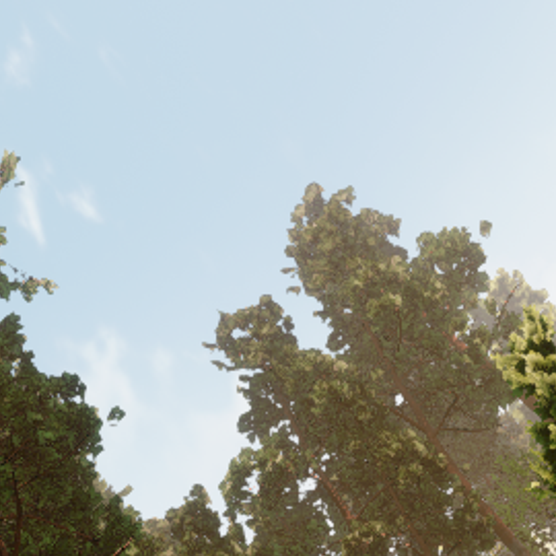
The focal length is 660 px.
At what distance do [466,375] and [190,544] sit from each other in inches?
944

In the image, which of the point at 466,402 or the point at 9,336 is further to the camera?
the point at 466,402

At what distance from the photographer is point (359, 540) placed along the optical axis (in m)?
35.2

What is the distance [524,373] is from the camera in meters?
18.6

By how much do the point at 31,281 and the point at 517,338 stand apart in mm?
24024

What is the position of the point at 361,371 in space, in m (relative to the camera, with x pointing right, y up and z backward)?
(7.59, -8.56, -57.06)

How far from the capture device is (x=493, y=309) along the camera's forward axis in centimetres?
5084

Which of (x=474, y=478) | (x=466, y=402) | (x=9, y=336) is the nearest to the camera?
(x=9, y=336)

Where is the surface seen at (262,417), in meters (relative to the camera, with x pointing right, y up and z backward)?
(-0.88, -10.58, -48.55)

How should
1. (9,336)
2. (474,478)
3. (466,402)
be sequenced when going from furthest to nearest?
(474,478), (466,402), (9,336)

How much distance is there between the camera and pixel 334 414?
139 feet

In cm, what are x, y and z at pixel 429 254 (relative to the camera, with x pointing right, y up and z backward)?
(1287, 166, -5434)

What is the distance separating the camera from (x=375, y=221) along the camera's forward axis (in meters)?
69.2

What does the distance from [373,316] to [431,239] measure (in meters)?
12.9

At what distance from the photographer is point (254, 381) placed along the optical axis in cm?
4689

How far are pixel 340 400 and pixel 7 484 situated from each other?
21511 millimetres

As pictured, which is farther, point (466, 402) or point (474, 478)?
point (474, 478)

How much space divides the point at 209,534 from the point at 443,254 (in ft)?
95.9

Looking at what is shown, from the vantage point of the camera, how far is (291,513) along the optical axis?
4567 cm

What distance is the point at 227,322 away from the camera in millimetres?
51804

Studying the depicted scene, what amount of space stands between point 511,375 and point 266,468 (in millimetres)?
23967

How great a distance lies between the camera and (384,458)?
37.1 meters
